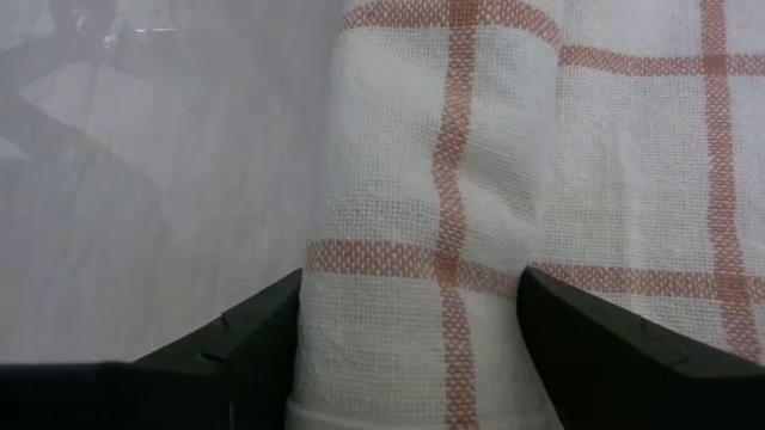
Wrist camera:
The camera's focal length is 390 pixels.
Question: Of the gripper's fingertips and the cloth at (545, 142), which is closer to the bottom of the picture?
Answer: the gripper's fingertips

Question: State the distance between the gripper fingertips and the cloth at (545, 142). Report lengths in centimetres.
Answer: around 5.6 centimetres

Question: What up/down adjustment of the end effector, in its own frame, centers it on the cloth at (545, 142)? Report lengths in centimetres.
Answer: up: 3.6 centimetres

